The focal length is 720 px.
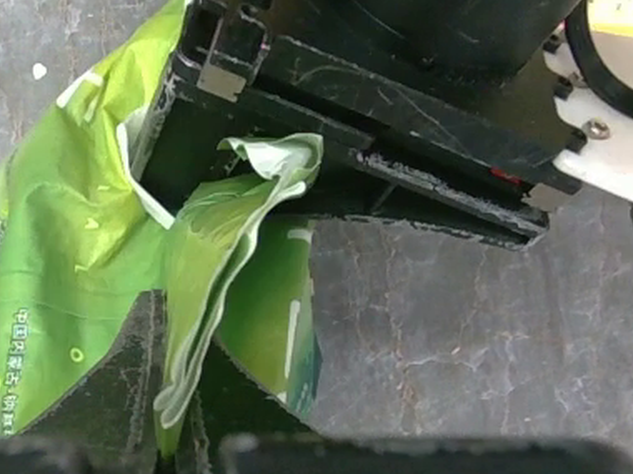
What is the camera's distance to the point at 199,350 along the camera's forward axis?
4.12 inches

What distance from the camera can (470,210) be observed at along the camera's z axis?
187 millimetres

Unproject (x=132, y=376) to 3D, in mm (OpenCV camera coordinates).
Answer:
(-25, 19, 96)

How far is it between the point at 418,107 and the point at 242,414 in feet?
0.315

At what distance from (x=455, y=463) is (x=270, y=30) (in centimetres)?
13.0

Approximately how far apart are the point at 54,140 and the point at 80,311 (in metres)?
0.053

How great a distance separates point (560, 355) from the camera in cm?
42.4

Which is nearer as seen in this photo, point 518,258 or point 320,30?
point 320,30

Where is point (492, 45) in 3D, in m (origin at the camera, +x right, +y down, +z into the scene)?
(0.037, -0.041, 0.163)

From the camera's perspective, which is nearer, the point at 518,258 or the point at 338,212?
the point at 338,212

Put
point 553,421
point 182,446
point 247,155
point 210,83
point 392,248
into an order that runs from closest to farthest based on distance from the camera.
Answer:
point 182,446
point 210,83
point 247,155
point 392,248
point 553,421

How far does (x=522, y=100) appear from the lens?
0.574 ft

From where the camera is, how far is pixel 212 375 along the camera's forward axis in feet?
0.321

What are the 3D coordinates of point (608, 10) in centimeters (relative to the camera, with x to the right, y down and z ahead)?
(14.7, -11.7, 39.9)

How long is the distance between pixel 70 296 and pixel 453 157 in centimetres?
10.6

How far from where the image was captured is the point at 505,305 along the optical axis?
410 mm

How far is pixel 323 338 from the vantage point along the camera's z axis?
38.4cm

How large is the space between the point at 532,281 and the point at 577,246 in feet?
0.101

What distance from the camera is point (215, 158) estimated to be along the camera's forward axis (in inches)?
7.30

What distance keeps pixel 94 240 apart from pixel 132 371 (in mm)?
105

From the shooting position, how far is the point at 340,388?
39.0 cm

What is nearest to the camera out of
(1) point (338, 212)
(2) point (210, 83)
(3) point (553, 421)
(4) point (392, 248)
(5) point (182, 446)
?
(5) point (182, 446)

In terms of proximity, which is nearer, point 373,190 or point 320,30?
point 320,30
